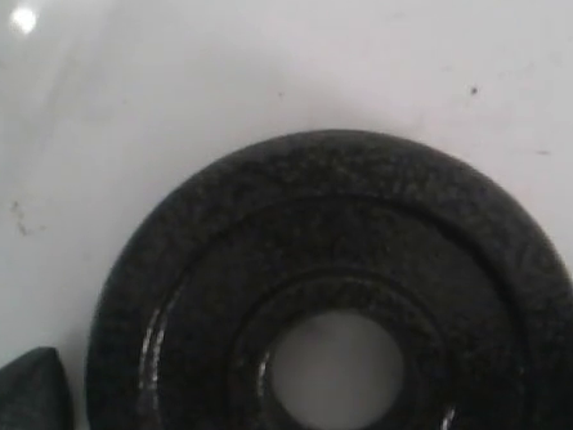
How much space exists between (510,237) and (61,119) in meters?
0.088

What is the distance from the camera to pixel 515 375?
4.47 inches

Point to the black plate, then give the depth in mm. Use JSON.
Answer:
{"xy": [341, 225], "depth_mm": 114}

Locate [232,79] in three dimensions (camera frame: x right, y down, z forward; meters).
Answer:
(-0.010, -0.027, 0.125)

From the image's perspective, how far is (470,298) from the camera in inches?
4.46

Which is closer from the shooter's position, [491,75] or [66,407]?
[66,407]

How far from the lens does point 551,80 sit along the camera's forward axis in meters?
0.122

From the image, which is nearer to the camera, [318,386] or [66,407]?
[66,407]

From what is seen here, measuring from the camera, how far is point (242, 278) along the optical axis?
0.377 ft

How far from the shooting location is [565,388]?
9.9 cm

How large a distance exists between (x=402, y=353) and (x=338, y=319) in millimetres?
14

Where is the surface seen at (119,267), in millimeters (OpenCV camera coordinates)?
(-30, 9, 115)

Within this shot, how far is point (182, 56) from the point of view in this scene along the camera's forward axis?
0.125 metres

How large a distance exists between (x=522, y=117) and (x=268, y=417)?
75 millimetres

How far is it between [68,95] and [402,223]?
0.226 feet

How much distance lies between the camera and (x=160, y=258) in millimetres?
114

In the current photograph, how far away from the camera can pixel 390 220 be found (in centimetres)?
11.3
